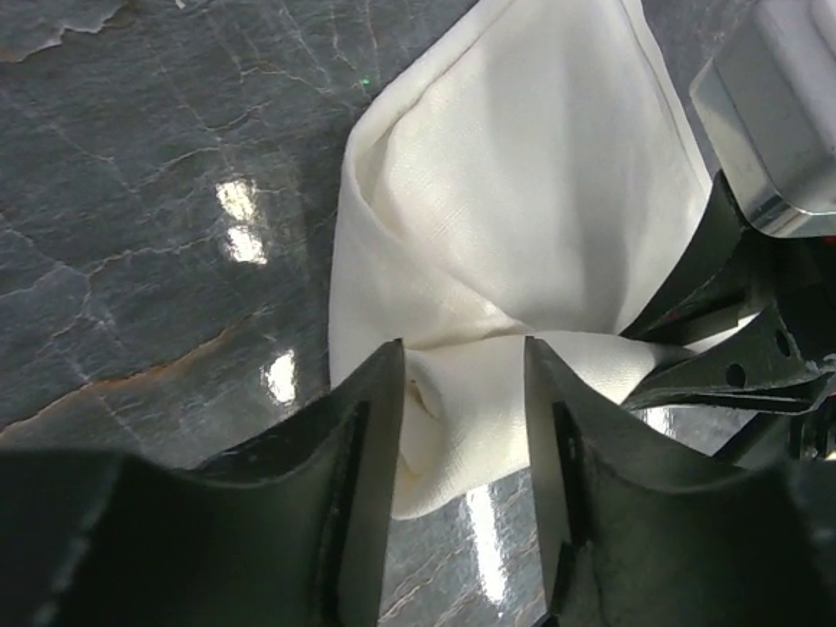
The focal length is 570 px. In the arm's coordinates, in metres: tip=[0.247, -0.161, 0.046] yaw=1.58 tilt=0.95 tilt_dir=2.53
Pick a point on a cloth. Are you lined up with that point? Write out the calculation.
Cloth: pixel (526, 180)
Going straight down, the gripper lands at: (403, 334)
Gap right in the picture ≈ 0.062 m
Gap up in the picture ≈ 0.047 m
Picture right, in the arm's axes = (cos(yaw), sin(yaw)) = (cos(1.58), sin(1.58)) = (-0.009, 1.000)
Picture up, in the arm's axes = (-sin(yaw), cos(yaw)) = (-1.000, -0.009)
Move = gap right * picture right + gap up * picture up = 0.062 * (-0.009, 1.000) + 0.047 * (-1.000, -0.009) = (-0.048, 0.062) m
New position = tip + move = (0.247, -0.161) + (-0.048, 0.062) = (0.199, -0.099) m
Distance to move = sqrt((-0.048)^2 + 0.062^2) = 0.078 m
Lined up (within 0.02 m)? 0.078 >= 0.02, so no
